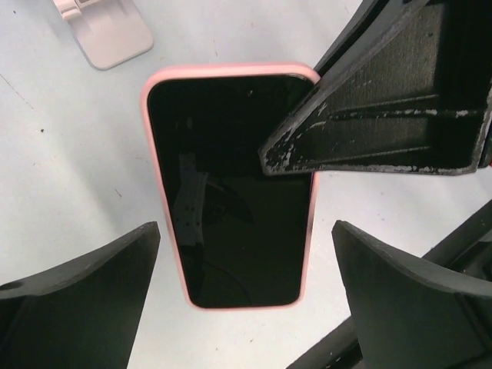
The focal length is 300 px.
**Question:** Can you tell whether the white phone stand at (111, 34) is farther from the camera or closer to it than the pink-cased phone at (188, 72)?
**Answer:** farther

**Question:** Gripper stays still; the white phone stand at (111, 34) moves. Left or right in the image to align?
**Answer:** right

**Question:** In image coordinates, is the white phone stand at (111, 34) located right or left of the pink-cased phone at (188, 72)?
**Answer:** left

